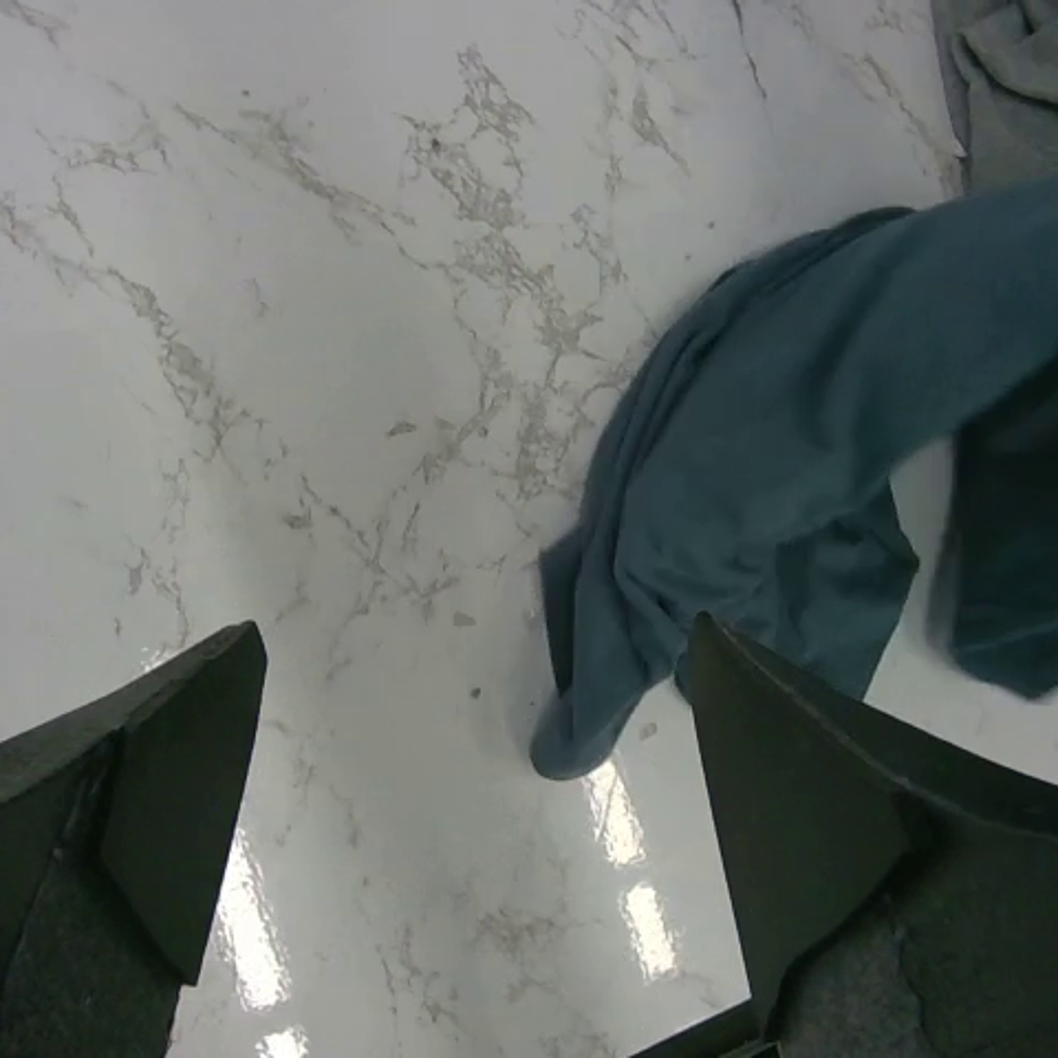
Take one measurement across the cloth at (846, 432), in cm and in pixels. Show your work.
Real size ≈ 20.8 cm
Edges: (812, 235), (884, 643)
Size in pixels = √((884 − 812)² + (643 − 235)²) = 414 px
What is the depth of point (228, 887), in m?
0.364
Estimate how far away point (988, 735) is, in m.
0.456
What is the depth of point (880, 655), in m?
0.435
